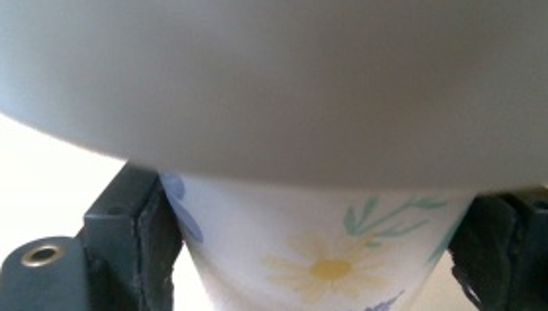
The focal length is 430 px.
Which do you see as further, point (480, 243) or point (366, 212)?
point (480, 243)

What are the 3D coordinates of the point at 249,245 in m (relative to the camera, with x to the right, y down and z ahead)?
(-0.004, 0.013, 0.065)

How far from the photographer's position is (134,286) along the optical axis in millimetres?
73

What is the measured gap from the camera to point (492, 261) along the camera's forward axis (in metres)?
0.078

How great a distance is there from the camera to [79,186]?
10.42 inches

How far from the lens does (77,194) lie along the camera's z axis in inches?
10.23

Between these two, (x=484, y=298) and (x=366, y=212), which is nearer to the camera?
(x=366, y=212)

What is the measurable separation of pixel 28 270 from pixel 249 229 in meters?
0.033

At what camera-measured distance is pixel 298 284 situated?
68 mm

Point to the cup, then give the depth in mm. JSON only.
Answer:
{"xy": [319, 286], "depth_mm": 68}

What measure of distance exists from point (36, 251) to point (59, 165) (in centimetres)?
23.6

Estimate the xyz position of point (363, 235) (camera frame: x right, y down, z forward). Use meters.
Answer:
(0.013, 0.012, 0.062)

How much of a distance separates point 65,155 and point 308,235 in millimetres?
270

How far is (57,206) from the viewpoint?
0.827 ft

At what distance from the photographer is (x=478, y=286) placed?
8.4 cm

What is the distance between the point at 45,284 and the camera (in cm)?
6.0
